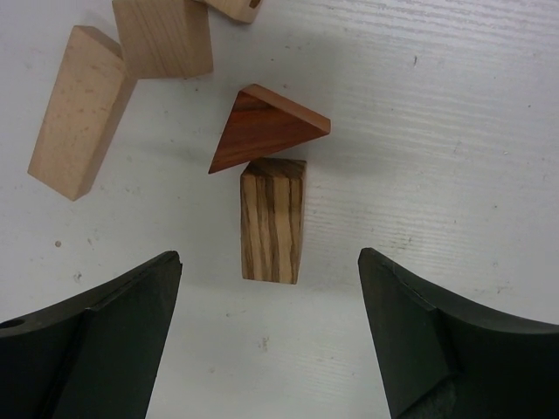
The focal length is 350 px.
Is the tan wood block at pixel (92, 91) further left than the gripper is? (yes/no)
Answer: yes
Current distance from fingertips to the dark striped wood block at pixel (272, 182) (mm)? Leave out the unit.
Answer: 33
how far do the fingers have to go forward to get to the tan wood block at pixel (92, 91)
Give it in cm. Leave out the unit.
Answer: 7.0
